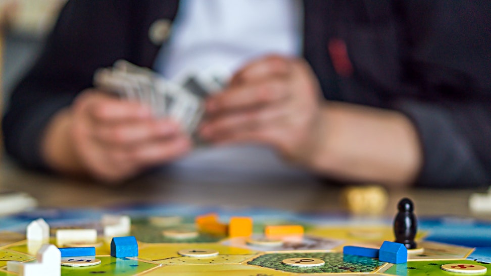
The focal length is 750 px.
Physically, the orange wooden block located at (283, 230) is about 2.5 cm in length.
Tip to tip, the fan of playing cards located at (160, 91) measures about 13.8 cm.
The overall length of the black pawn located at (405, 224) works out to 3.1 cm.
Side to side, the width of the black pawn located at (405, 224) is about 1.4 cm.
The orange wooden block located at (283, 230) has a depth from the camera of 48.5 cm.
